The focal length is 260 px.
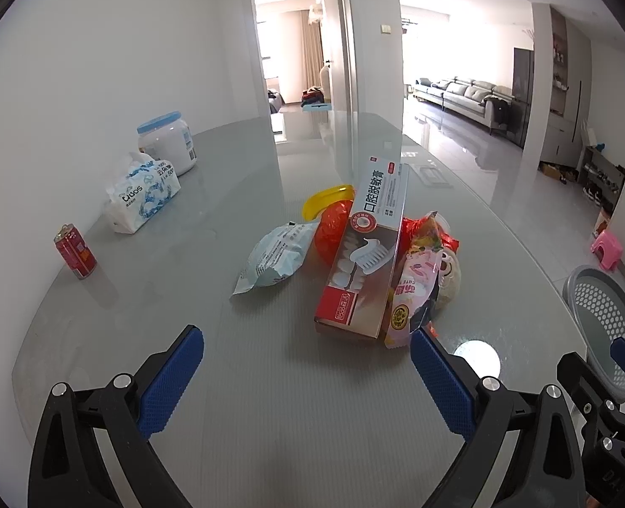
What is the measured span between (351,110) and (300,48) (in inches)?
151.40

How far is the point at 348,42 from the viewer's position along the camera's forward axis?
5.533 ft

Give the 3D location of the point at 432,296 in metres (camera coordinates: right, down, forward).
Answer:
(0.095, 0.033, 0.186)

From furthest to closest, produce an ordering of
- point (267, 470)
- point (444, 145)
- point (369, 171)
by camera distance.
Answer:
1. point (444, 145)
2. point (369, 171)
3. point (267, 470)

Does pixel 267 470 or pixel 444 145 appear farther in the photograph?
pixel 444 145

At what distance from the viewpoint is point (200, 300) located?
277mm

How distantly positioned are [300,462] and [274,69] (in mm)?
6199

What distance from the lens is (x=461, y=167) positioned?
2279 mm

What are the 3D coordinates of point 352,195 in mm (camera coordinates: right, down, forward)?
(49, -72, 314)

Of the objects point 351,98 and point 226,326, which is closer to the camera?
point 226,326

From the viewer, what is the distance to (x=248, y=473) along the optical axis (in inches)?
5.49

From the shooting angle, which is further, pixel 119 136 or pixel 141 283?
pixel 119 136

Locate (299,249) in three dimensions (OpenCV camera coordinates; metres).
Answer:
(-0.015, -0.005, 0.281)

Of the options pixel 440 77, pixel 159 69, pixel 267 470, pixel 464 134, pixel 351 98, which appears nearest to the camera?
pixel 267 470

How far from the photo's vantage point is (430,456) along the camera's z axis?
137mm

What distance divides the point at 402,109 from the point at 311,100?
1.973 metres

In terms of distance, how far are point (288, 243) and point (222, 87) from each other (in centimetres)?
193.4

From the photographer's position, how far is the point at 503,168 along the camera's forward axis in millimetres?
2276

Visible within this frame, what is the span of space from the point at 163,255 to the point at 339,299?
0.927 ft

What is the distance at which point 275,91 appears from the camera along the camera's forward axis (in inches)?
156.33

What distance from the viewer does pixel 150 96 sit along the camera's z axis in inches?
27.85

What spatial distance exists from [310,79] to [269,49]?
118.7 centimetres

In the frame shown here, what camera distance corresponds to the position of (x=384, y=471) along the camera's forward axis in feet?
0.444
